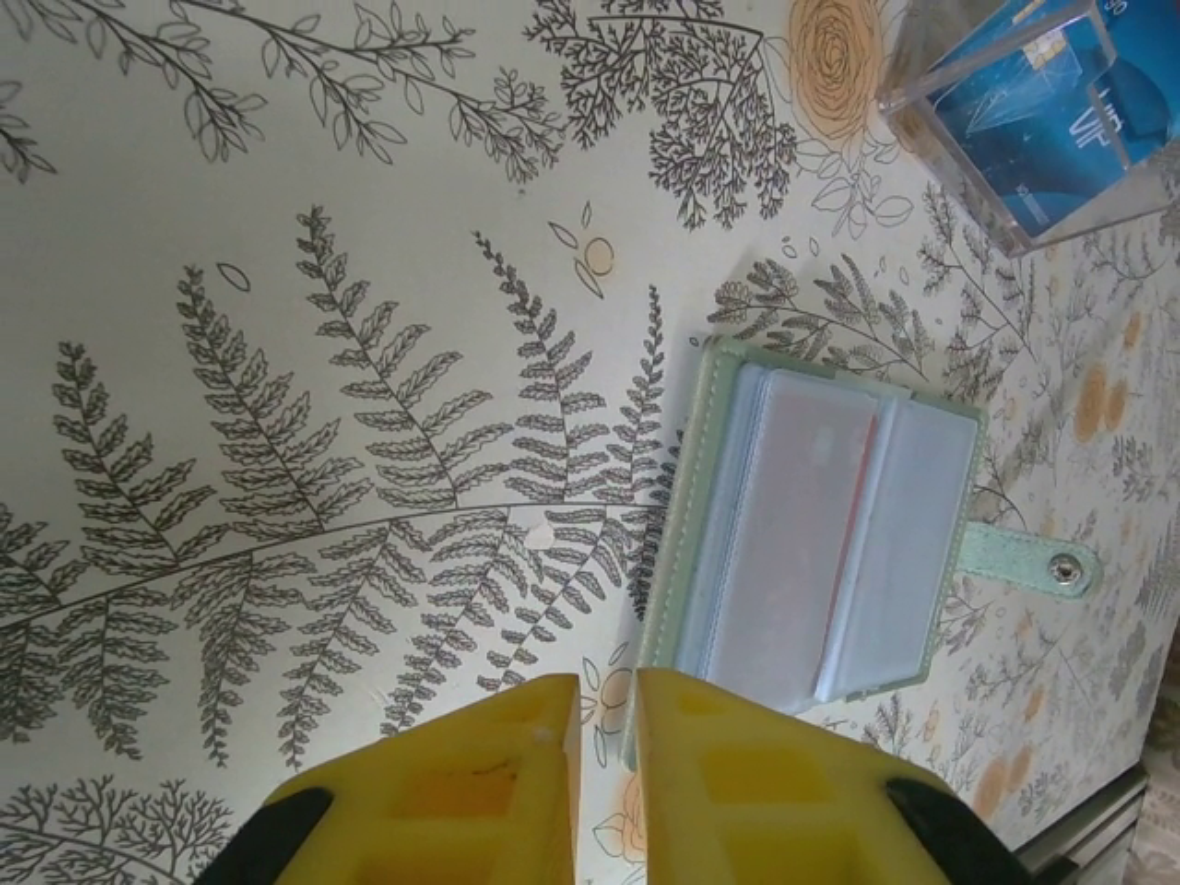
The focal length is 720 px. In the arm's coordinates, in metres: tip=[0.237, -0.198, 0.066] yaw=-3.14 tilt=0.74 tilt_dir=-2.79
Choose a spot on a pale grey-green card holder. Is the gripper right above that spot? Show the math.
Pale grey-green card holder: at (830, 535)
Where the gripper would land: (422, 585)
Offset right in the image ≈ 0.118 m
Offset up in the image ≈ -0.016 m (measured parallel to the ground, though from here the point appears above the landing spot)
Image right, in the arm's axes = (cos(yaw), sin(yaw)) = (cos(-3.14), sin(-3.14)) = (-1.000, -0.002)
Image up, in the arm's axes = (-sin(yaw), cos(yaw)) = (0.002, -1.000)
Move = offset right × image right + offset up × image up = 0.118 × (-1.000, -0.002) + (-0.016) × (0.002, -1.000) = (-0.118, 0.016) m
Goal = tip + move = (0.237, -0.198) + (-0.118, 0.016) = (0.119, -0.182) m
Distance to move = √((-0.118)² + 0.016²) = 0.119 m
Lined up (within 0.02 m)? 0.119 ≥ 0.02, so no
